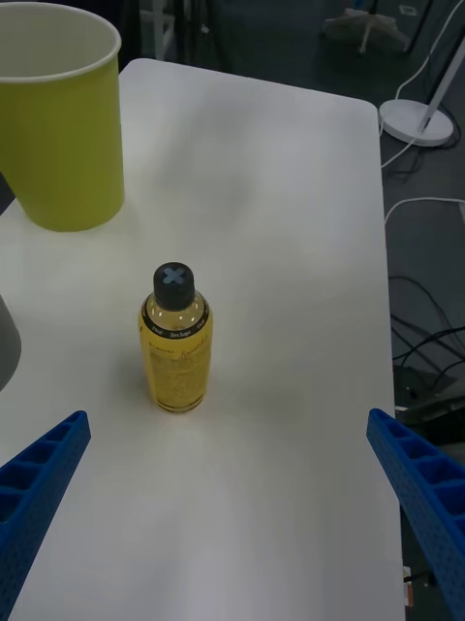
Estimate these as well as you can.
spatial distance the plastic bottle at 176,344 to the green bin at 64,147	315mm
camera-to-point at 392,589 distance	355mm
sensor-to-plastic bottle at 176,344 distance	302mm
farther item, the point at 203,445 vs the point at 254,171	The point at 254,171
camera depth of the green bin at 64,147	456mm
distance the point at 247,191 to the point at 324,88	2355mm
